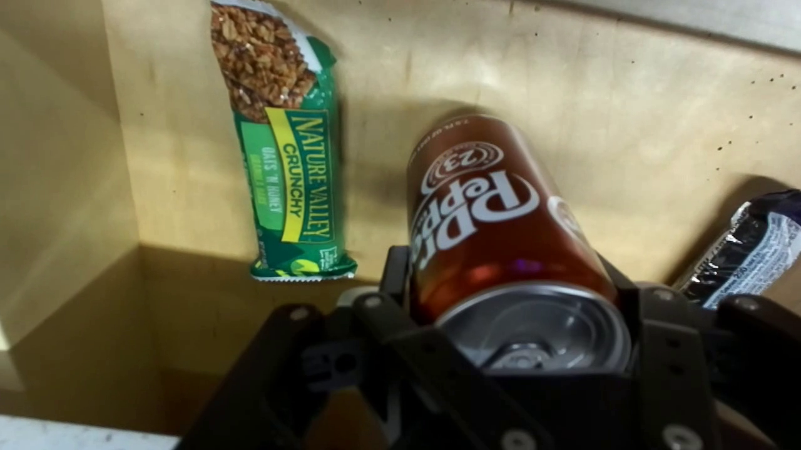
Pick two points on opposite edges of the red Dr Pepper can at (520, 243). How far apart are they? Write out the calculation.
Actual span ~ 5.3 cm
Edge pixels: (411, 247), (586, 241)
Apparent span = sqrt((586 - 411)**2 + (247 - 241)**2) = 175 px
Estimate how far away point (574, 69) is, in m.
0.19
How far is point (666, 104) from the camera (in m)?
0.20
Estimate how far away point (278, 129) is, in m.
0.18
